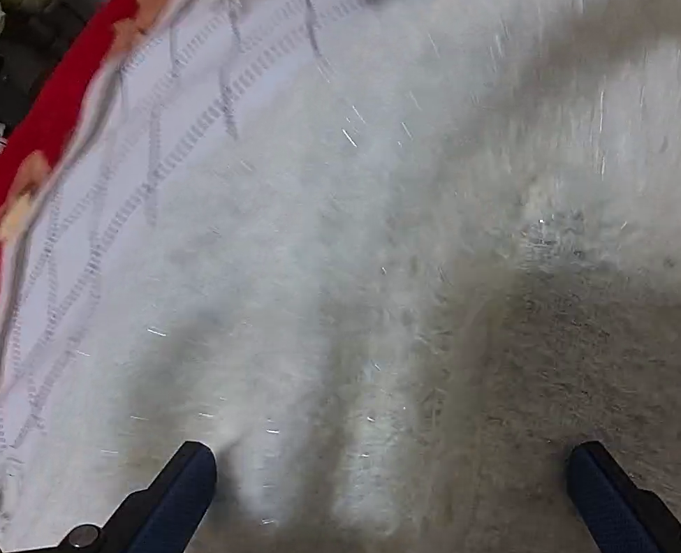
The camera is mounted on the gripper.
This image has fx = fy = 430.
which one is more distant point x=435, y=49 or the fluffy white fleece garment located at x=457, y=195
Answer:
point x=435, y=49
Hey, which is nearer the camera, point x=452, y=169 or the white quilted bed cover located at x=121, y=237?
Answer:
point x=452, y=169
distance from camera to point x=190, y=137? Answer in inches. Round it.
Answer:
9
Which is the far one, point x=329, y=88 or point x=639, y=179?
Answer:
point x=329, y=88
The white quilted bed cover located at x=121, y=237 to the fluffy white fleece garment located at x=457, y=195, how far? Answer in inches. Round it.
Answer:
8
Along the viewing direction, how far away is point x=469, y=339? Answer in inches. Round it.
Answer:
5
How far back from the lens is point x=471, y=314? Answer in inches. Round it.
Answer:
5
